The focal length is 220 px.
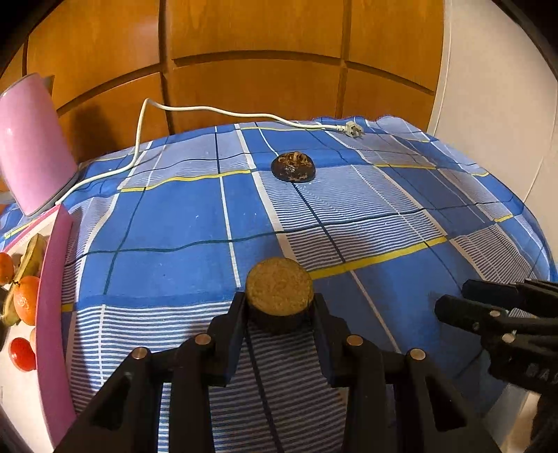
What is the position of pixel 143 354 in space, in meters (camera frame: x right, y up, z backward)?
(-0.050, -0.042, -0.060)

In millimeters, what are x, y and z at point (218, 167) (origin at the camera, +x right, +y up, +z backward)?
(-72, 92, -246)

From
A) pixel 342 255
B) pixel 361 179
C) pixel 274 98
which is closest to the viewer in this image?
pixel 342 255

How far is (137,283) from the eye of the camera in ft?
0.401

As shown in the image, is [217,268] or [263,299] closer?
[263,299]

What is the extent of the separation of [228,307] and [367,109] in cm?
56.5

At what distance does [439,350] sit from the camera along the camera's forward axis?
94mm

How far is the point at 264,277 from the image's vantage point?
0.107 meters

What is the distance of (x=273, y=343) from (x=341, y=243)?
0.310 ft

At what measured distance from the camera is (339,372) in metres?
0.064

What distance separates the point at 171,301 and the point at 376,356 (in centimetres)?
11.6

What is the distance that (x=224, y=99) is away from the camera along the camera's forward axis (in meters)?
0.356

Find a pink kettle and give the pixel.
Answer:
(33,146)

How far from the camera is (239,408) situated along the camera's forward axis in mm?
78

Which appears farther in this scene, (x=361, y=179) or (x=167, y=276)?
(x=361, y=179)

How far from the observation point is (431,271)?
14.3 cm

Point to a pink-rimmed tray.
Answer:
[52, 279]

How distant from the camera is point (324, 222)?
0.181m

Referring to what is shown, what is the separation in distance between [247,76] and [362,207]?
35.8 centimetres

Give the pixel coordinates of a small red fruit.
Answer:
(22, 354)

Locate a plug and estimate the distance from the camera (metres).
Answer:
(352, 130), 0.354 metres
